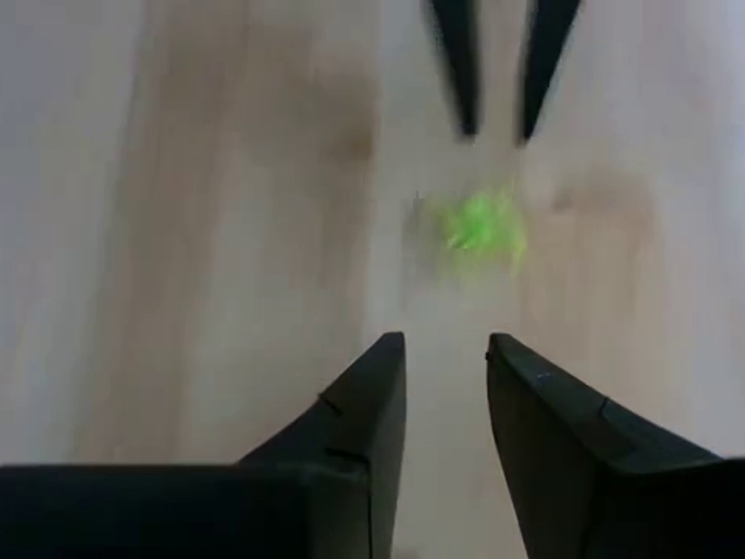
How much farther forward along the gripper's pointing direction is the spider at 478,225 than the fingertips? Tell me briefly.
=> Estimated 0.050 m.
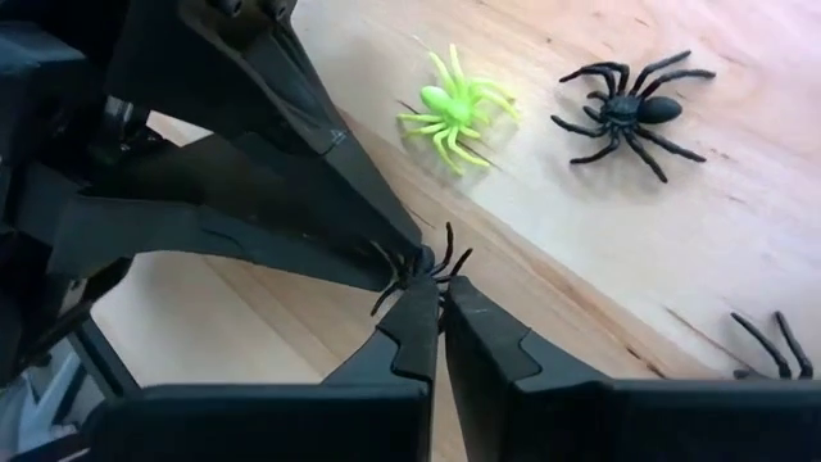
How much farther forward along the gripper's pointing direction is the yellow-green spider at 452,109 than the fingertips? Tell me briefly.
=> Estimated 0.018 m.
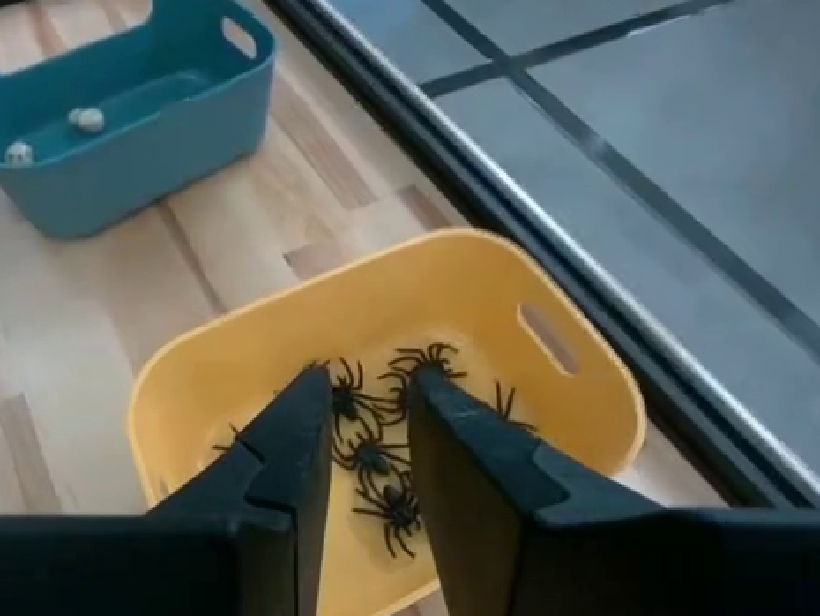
How much farther forward along the gripper's pointing direction is the blue tray at 111,103 than the fingertips? Tell me briefly.
=> Estimated 0.259 m.
